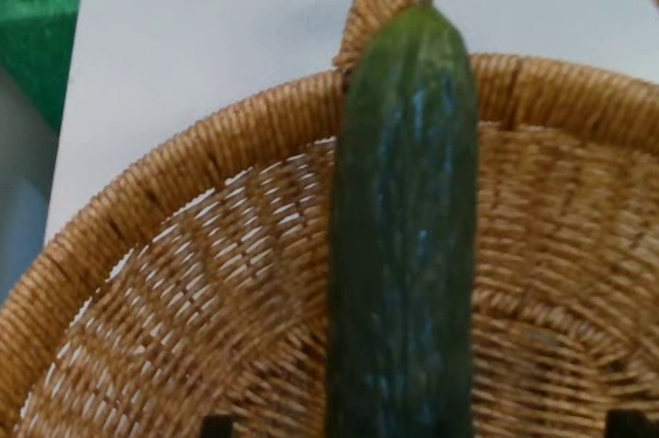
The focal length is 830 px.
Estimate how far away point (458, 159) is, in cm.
21.6
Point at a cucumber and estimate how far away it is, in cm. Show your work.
Pixel: (404, 311)
Edges: (330, 285), (471, 286)
Apparent size = sqrt((471 - 330)**2 + (286 - 285)**2) = 141 px
True size ~ 3.7 cm
Depth = focal length * true size / apparent size = 830 * 3.7 / 141 = 21.8 cm
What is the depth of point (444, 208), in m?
0.213
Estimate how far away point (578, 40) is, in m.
0.353
